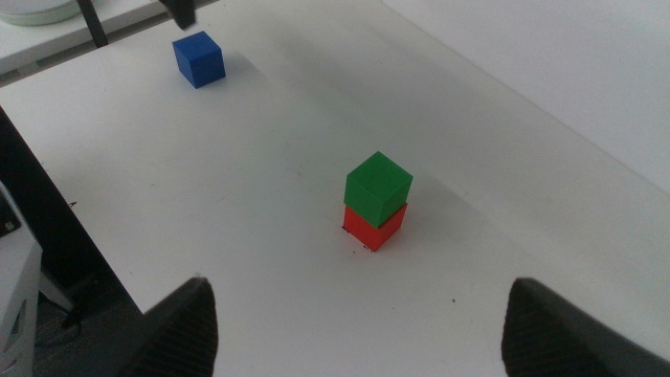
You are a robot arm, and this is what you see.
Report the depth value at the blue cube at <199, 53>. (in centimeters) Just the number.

64.9

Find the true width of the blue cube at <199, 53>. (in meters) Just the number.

0.066

